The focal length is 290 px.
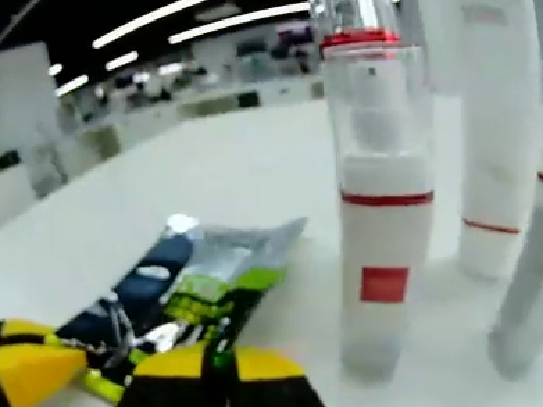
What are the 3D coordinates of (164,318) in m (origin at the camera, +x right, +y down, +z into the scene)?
(-0.060, 0.066, 0.152)

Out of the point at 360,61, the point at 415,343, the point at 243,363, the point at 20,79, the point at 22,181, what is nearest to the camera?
the point at 360,61

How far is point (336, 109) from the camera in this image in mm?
79

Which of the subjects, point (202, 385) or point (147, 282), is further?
point (147, 282)

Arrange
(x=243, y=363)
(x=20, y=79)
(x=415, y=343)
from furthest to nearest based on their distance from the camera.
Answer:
(x=20, y=79) > (x=415, y=343) > (x=243, y=363)

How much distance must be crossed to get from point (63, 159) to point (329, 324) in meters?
3.592

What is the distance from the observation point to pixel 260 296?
15.4 centimetres

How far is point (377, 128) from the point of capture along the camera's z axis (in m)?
0.074

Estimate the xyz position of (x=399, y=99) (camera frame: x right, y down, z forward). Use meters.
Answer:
(0.034, -0.027, 0.069)

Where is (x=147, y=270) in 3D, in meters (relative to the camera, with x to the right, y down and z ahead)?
(-0.087, 0.047, 0.192)

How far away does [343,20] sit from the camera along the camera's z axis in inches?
4.28

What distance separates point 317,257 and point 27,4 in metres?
4.167

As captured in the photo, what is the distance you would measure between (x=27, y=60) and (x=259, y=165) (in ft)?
14.854

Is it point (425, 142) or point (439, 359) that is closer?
point (425, 142)

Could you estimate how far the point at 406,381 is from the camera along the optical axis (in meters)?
0.104

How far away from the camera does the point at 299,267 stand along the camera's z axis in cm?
19.2

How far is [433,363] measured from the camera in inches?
4.27

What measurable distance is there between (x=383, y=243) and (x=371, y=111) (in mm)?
38

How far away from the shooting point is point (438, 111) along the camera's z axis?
563mm

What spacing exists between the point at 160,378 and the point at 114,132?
3218mm

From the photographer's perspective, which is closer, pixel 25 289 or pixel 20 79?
pixel 25 289

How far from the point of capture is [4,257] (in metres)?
0.271

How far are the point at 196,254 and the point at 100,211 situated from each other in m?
0.228
